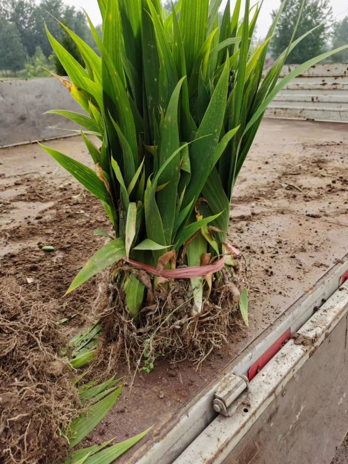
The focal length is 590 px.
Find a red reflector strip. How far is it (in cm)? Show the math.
Pixel: (269, 354)
Opposite edges: (249, 379), (290, 331)
Apparent size = sqrt((290 - 249)**2 + (379 - 331)**2) = 63 px
Actual size ~ 15.0 cm
Distance = focal length * actual size / apparent size = 590 * 15.0 / 63 = 140.5 cm
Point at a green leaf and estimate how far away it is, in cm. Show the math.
Pixel: (171, 168)
Opposite edges: (166, 243), (182, 77)
Apparent size = sqrt((182 - 166)**2 + (243 - 77)**2) = 167 px
Actual size ~ 33.8 cm
Distance = focal length * actual size / apparent size = 590 * 33.8 / 167 = 119.4 cm
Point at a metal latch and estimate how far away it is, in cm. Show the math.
Pixel: (229, 392)
Opposite edges: (215, 410), (241, 375)
Apparent size = sqrt((241 - 215)**2 + (410 - 375)**2) = 44 px
Actual size ~ 9.0 cm
Distance = focal length * actual size / apparent size = 590 * 9.0 / 44 = 120.7 cm
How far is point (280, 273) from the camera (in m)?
1.68
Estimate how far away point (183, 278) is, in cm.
127.6
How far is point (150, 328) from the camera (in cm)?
128.5
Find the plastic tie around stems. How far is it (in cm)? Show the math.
Pixel: (180, 270)
Opposite edges: (123, 260), (221, 269)
Apparent size = sqrt((221 - 123)**2 + (269 - 260)**2) = 98 px
Actual size ~ 21.0 cm
Distance = focal length * actual size / apparent size = 590 * 21.0 / 98 = 126.4 cm
